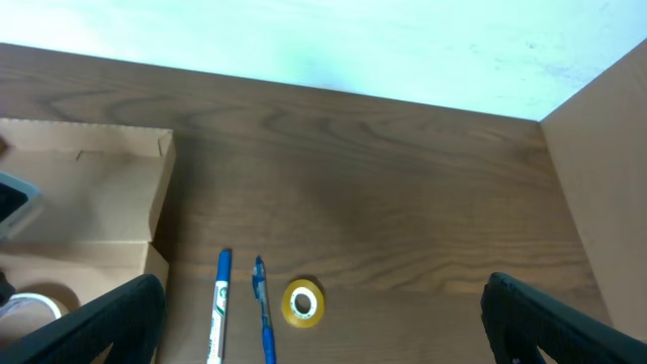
Query: If the wrist turned the camera away from the marker at pixel (218, 313), would it be turning right or left?
(A) right
(B) left
Result: A
Query: After a horizontal flip of this photo, the marker at pixel (218, 313) would be on which side of the gripper: right or left?
(A) right
(B) left
Result: A
